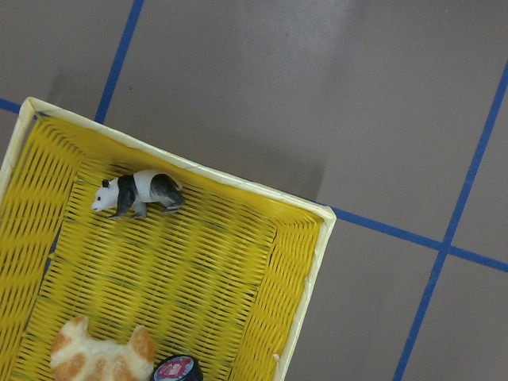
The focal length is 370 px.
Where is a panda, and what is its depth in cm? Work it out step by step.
Location: (148, 186)
Edge pixels: (93, 202), (181, 187)
Size in the image = √((181 − 93)² + (202 − 187)²) = 89 px
True size ≈ 8.4 cm
Depth = focal length × true size / size in the image = 370 × 8.4 / 89 = 34.9 cm
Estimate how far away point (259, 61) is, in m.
0.39
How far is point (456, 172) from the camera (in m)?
0.41
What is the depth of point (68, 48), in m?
0.38
